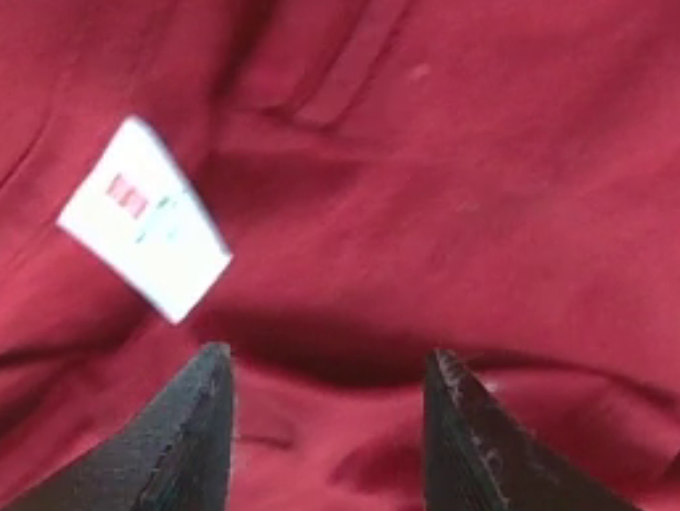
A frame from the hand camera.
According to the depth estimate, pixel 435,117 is 158 mm from the camera.
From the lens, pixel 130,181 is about 156 mm away.
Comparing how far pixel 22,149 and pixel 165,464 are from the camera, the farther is pixel 22,149.
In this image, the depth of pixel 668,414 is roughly 236 mm.
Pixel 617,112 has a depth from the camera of 169 mm.
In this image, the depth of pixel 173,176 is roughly 152 mm.
